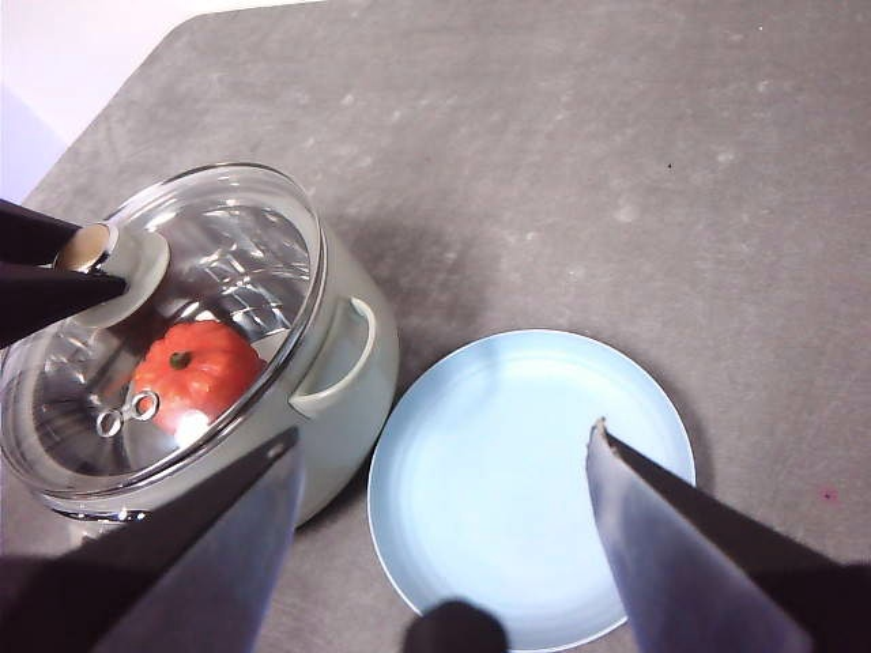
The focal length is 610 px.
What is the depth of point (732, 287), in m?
0.42
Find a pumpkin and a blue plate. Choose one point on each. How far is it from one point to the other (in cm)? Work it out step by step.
Pumpkin: at (196, 369), depth ≈ 39.6 cm
Blue plate: at (531, 468), depth ≈ 39.5 cm
Offset in the image plane ≈ 22.5 cm
Depth offset = 39.6 - 39.5 = 0.1 cm
Distance = √(offset in the image plane² + depth offset²) = √(22.5² + 0.1²) = 22.5 cm
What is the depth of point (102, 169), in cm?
79.5
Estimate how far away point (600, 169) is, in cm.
51.3
